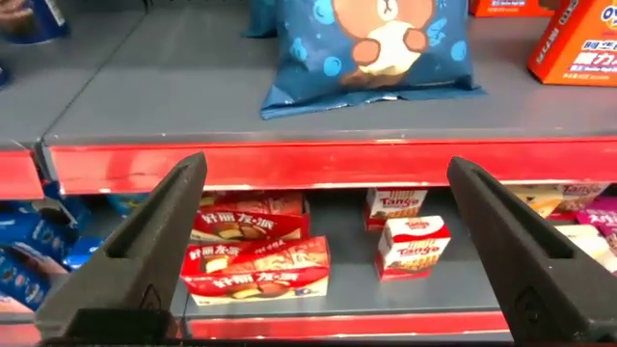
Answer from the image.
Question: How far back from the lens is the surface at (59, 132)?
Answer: 10.4in

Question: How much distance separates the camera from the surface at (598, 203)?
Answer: 27.0in

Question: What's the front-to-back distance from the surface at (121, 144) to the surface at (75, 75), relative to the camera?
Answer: 2.7in

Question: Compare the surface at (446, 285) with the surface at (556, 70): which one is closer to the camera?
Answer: the surface at (556, 70)

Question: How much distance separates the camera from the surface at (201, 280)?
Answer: 19.6in

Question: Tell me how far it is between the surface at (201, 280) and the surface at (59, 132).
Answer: 12.4in

